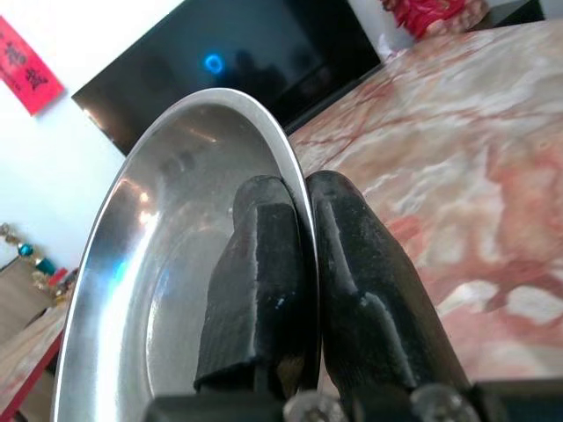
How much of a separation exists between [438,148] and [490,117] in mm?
60

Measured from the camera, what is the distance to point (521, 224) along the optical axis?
0.247 meters

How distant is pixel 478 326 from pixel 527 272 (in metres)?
0.046

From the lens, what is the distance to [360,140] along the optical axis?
57.4 centimetres

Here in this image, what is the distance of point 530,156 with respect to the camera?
0.956 feet

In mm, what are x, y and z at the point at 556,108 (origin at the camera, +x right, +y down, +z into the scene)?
(252, -91, 318)

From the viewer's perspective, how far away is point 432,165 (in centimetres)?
37.6

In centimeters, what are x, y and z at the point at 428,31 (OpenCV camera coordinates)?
(54.0, -64.3, 127.0)

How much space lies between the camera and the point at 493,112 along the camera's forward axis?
38.3 centimetres

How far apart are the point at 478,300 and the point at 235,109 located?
0.196 metres

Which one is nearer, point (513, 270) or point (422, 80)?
point (513, 270)

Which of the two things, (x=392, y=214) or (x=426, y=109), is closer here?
(x=392, y=214)

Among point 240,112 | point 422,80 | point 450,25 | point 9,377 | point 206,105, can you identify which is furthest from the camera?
point 450,25

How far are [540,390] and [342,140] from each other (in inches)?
23.65

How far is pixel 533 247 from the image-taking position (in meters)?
0.227

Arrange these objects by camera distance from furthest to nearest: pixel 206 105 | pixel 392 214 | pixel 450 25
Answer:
pixel 450 25 → pixel 392 214 → pixel 206 105

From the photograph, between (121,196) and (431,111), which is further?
(431,111)

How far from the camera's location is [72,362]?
0.662ft

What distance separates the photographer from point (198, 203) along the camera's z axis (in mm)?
184

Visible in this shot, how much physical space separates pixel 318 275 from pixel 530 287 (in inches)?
7.88

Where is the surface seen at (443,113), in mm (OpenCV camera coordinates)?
(213, -122, 456)

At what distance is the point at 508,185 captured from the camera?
28.3 centimetres

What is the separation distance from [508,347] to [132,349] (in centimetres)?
20.6
